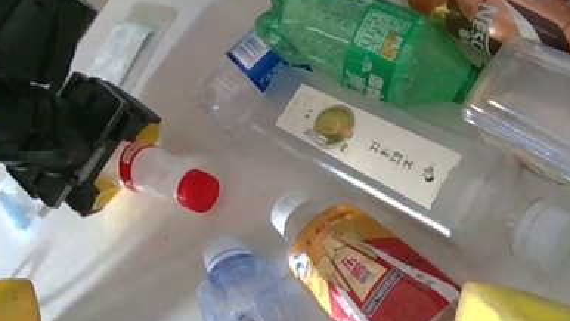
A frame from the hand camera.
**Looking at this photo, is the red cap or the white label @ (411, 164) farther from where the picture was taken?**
The red cap.

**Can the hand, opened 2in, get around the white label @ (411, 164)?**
Yes.

